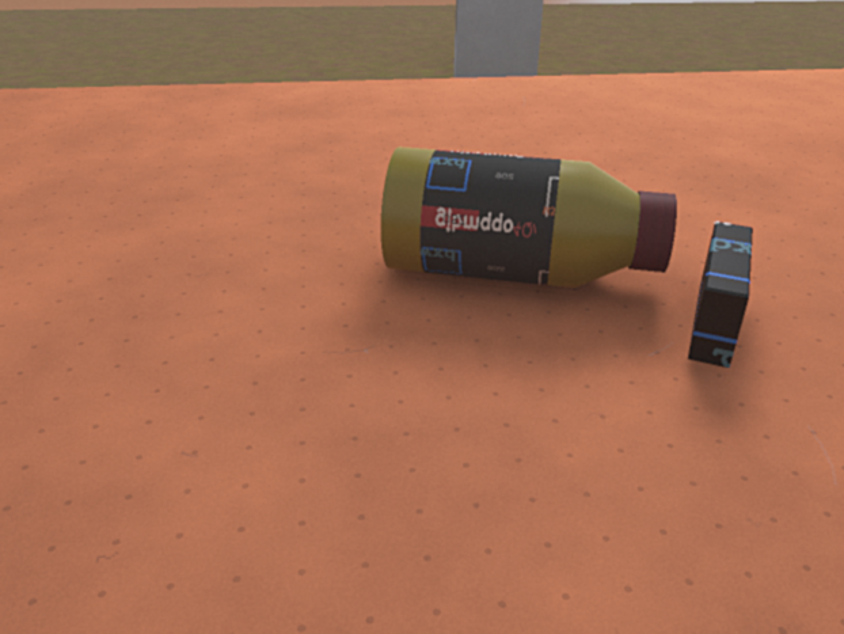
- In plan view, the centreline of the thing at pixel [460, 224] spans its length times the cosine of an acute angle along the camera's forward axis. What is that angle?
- 79°
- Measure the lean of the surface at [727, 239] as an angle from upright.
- 90°
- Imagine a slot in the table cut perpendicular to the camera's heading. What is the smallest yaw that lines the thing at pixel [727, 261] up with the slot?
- 68°
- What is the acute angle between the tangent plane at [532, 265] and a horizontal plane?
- 72°
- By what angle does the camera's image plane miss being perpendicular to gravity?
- 57°
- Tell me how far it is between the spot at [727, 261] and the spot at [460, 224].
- 4 in
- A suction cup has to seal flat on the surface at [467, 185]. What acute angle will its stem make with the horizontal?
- 51°
